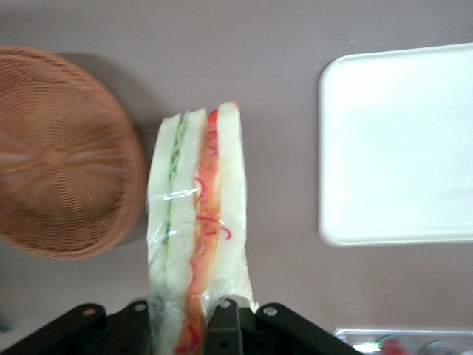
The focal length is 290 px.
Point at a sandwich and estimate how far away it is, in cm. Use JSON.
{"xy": [195, 221], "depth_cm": 15.0}
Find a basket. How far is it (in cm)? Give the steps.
Position in the image: (59, 155)
Edge pixels: (73, 63), (73, 258)
Size in pixels = 258 − 63 = 195 px
Actual size ≈ 27.2 cm
Distance from the camera = focal length × actual size ÷ size in pixels = 290 × 27.2 ÷ 195 = 40.5 cm
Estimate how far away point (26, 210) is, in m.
0.455
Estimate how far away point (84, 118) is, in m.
0.396
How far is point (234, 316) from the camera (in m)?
0.107
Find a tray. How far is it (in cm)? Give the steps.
Position in the image: (398, 140)
Edge pixels: (395, 51), (395, 244)
Size in pixels = 244 − 51 = 193 px
Actual size ≈ 27.2 cm
Distance from the camera = focal length × actual size ÷ size in pixels = 290 × 27.2 ÷ 193 = 40.9 cm
